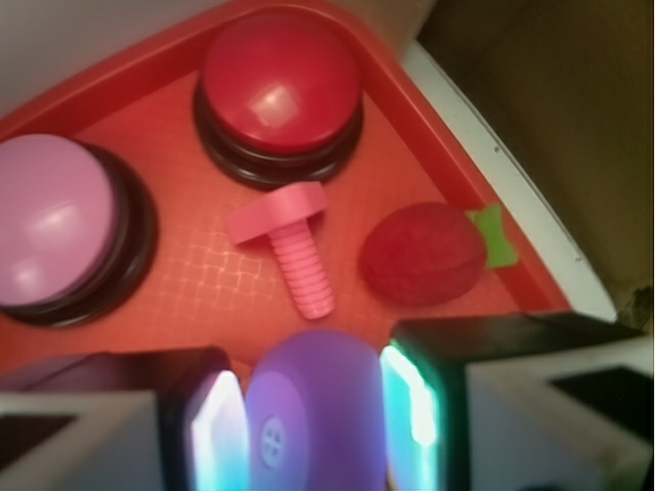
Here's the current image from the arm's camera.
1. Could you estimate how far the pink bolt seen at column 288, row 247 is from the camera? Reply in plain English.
Close to 14.6 cm.
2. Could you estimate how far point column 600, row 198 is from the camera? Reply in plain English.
Close to 18.4 cm.
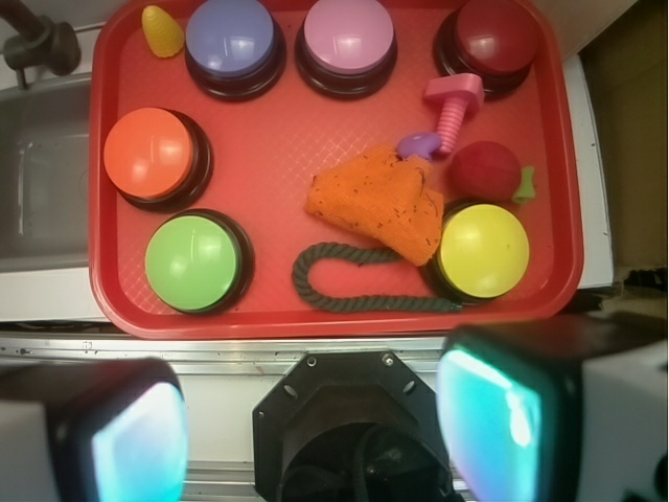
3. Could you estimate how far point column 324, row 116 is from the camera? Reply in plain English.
Close to 29.4 cm.
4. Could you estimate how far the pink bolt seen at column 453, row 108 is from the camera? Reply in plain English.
Close to 27.2 cm.
